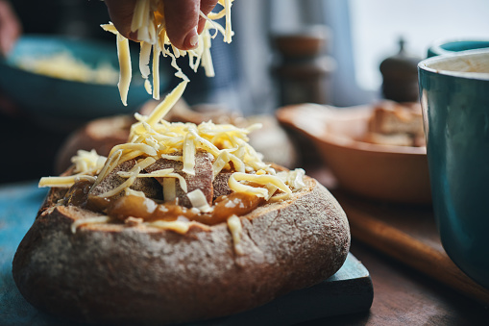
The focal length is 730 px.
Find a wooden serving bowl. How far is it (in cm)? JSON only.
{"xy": [361, 156], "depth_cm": 74.0}
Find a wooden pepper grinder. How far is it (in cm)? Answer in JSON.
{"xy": [303, 65], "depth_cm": 95.1}
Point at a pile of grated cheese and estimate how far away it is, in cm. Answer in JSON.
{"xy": [69, 68], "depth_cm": 111.0}
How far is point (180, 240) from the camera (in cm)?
56.2
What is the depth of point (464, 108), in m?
0.566
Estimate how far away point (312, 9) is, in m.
1.326
